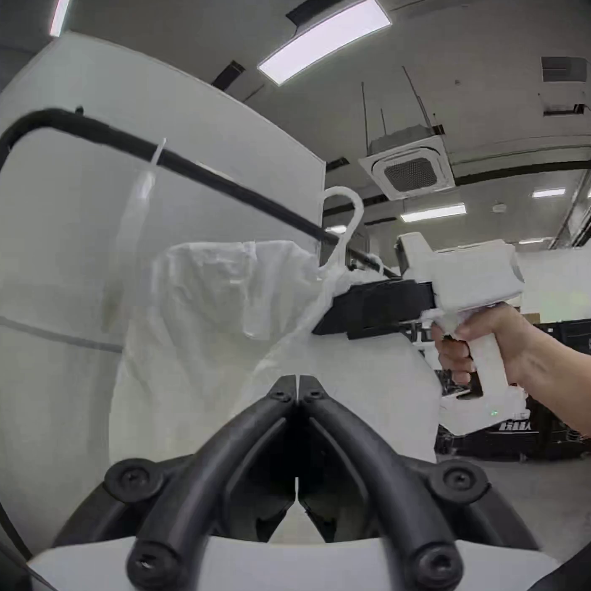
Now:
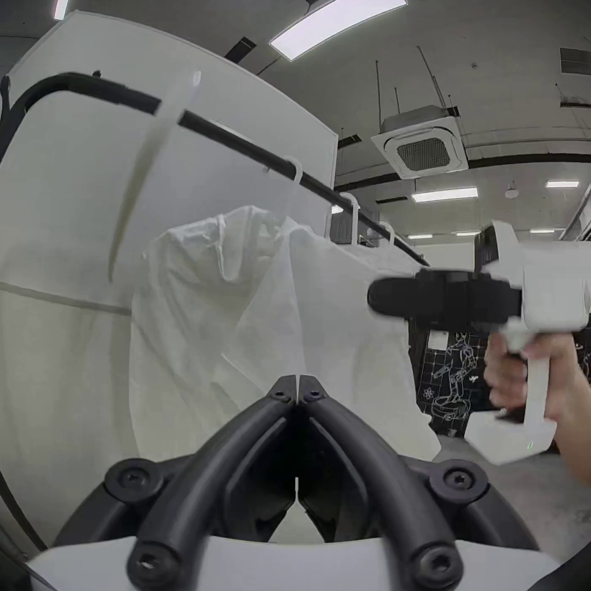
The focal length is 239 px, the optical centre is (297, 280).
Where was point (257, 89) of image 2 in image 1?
[244, 119]
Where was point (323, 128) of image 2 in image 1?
[310, 156]
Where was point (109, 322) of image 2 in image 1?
[101, 358]
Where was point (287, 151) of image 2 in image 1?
[271, 182]
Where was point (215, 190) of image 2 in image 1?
[203, 225]
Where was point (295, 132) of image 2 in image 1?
[282, 163]
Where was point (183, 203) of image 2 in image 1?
[171, 240]
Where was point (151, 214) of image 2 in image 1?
[140, 251]
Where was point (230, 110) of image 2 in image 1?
[217, 142]
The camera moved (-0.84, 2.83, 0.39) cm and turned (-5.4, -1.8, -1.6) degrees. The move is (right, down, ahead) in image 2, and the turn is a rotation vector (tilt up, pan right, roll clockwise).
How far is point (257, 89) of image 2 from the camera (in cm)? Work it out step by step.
In image 1: (244, 119)
Lens distortion: too large to triangulate
Depth ≈ 60.3 cm
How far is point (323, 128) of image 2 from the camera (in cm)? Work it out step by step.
In image 1: (310, 156)
Lens distortion: too large to triangulate
Depth ≈ 80.1 cm
